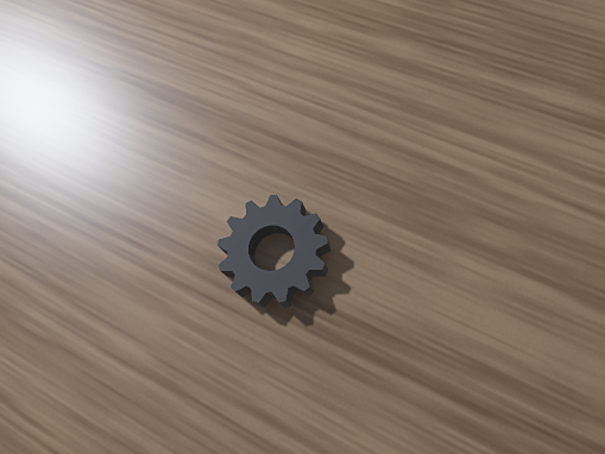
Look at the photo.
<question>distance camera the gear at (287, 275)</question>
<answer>201 millimeters.</answer>
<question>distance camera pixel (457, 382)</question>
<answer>190 millimeters.</answer>
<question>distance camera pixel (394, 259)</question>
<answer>205 millimeters.</answer>
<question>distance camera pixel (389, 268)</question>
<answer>204 millimeters.</answer>
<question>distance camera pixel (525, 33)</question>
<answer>222 millimeters.</answer>
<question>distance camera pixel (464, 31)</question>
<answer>226 millimeters.</answer>
